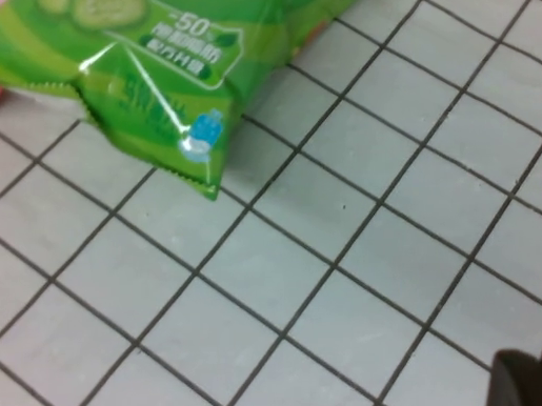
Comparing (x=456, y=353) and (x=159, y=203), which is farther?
(x=159, y=203)

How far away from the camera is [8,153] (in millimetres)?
305

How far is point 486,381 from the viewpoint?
0.871ft

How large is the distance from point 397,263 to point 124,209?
0.416ft

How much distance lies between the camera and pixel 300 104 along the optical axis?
0.322 metres

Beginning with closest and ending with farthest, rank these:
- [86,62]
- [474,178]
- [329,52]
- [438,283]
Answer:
[86,62] < [438,283] < [474,178] < [329,52]

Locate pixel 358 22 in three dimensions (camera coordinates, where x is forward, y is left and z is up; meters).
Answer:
(0.346, -0.047, 0.096)

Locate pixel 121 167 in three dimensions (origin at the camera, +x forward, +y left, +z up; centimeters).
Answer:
(30.4, 7.0, 1.7)

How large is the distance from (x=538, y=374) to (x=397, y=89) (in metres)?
0.244

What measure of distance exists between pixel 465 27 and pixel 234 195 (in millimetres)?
159

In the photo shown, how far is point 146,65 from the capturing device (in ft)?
0.815

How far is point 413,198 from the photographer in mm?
302

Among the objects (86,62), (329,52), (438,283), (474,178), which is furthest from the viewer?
(329,52)

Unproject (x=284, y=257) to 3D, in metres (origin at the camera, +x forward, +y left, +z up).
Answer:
(0.287, -0.006, -0.024)

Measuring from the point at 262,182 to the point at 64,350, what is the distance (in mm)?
114

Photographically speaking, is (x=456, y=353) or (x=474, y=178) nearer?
(x=456, y=353)

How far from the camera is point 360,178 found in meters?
0.305

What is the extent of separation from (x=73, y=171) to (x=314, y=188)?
113mm

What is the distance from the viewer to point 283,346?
26.9cm

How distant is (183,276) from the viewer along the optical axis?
281 mm

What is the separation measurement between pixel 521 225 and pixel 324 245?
0.093 metres

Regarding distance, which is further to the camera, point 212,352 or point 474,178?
point 474,178

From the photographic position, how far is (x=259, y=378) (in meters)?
0.263
